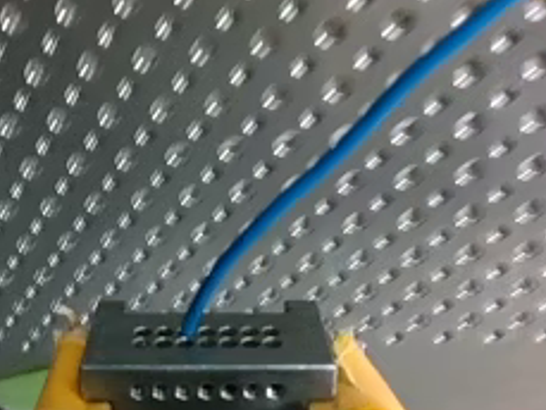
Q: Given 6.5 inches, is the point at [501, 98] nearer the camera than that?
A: No.
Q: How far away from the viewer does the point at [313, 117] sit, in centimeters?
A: Looks like 25.2 centimeters.
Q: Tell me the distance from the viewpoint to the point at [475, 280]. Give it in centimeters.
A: About 29.4 centimeters from the camera.
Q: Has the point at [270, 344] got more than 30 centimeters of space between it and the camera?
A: No.
